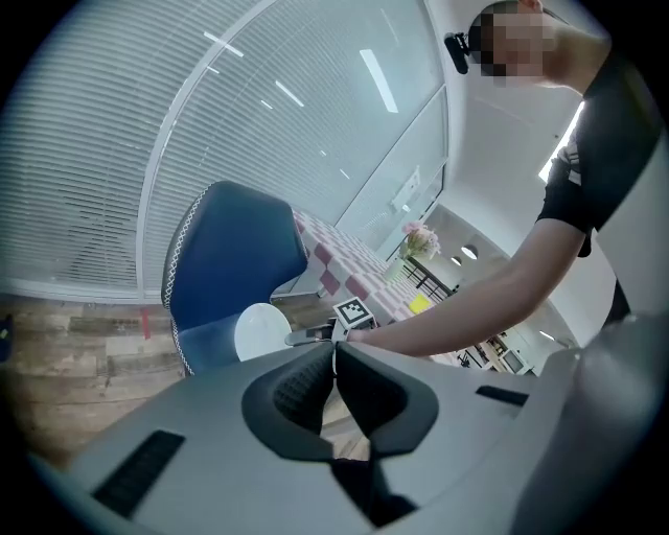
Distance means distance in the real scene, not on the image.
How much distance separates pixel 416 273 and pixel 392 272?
9.483ft

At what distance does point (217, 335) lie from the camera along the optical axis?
1.241ft

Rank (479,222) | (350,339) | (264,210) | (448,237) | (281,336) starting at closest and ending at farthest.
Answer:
(350,339)
(281,336)
(264,210)
(479,222)
(448,237)

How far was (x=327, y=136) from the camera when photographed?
683mm

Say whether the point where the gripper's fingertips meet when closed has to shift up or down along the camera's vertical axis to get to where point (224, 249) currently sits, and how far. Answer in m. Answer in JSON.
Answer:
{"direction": "up", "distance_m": 0.090}

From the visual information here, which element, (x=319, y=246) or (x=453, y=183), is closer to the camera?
(x=319, y=246)

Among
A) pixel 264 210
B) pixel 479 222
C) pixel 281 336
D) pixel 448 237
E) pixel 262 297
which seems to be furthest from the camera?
pixel 448 237

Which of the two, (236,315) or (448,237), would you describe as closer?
(236,315)

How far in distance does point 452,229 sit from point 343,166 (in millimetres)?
4173

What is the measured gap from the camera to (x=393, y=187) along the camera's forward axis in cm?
136.8

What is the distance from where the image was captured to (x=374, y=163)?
1.020m

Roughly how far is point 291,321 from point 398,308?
37.88 inches

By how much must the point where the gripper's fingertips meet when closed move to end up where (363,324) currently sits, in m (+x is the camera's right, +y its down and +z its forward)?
(0.045, 0.065, 0.191)

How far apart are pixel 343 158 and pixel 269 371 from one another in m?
1.044

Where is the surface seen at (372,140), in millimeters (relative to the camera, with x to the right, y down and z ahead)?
(234, -823, 863)

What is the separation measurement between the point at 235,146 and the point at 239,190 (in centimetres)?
39.2

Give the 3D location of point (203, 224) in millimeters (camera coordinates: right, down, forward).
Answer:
(-255, -79, 243)

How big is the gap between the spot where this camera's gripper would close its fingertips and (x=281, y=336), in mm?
272

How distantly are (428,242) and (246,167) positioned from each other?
2.915 feet

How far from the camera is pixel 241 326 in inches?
10.85

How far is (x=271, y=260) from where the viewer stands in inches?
18.98

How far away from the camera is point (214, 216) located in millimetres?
263

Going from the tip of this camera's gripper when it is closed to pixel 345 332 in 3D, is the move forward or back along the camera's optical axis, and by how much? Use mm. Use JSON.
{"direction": "forward", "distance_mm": 174}

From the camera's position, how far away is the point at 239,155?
0.505 meters

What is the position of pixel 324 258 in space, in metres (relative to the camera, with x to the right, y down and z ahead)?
(-0.045, -0.024, 0.564)

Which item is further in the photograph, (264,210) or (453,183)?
(453,183)

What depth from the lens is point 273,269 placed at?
1.664 ft
